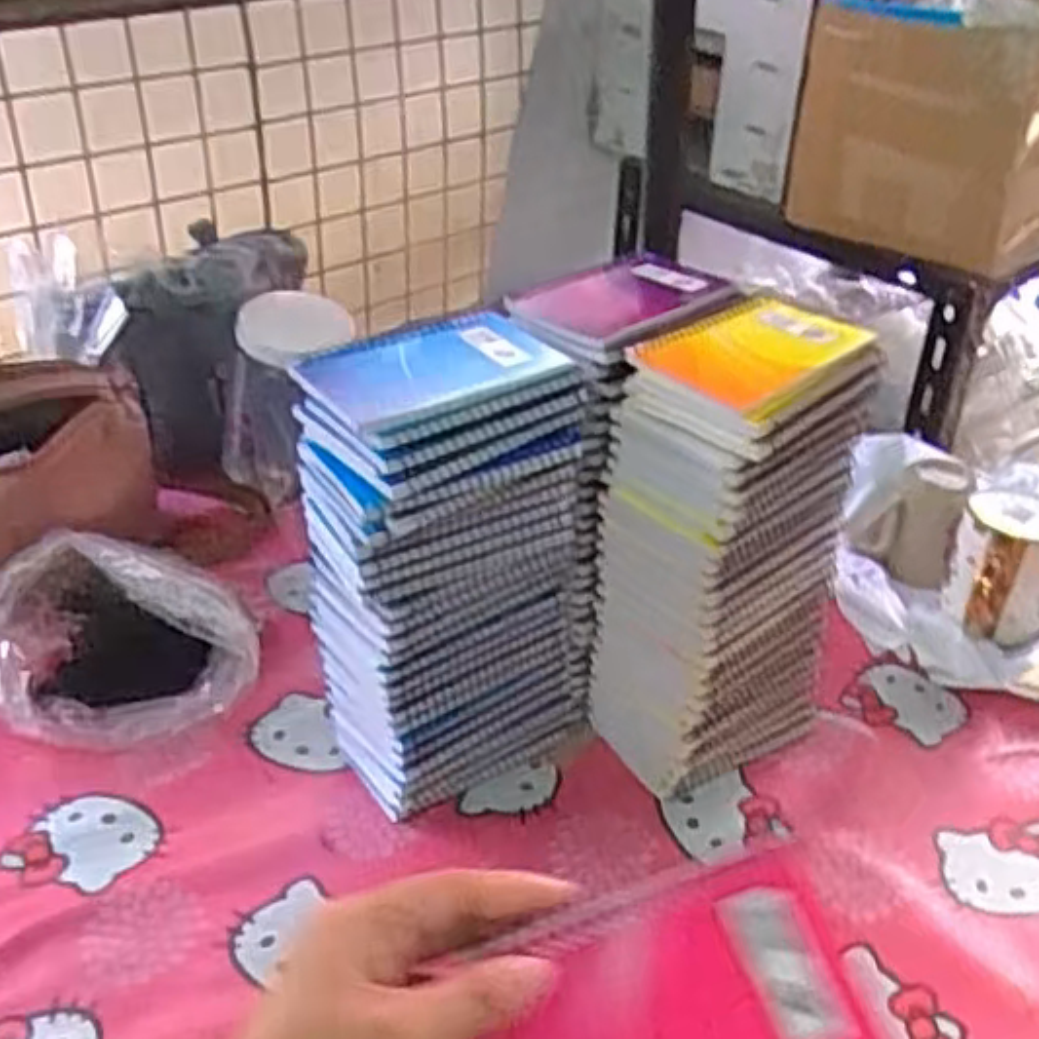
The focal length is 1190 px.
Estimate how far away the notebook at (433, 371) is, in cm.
66.6
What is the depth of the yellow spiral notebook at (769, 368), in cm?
68.4
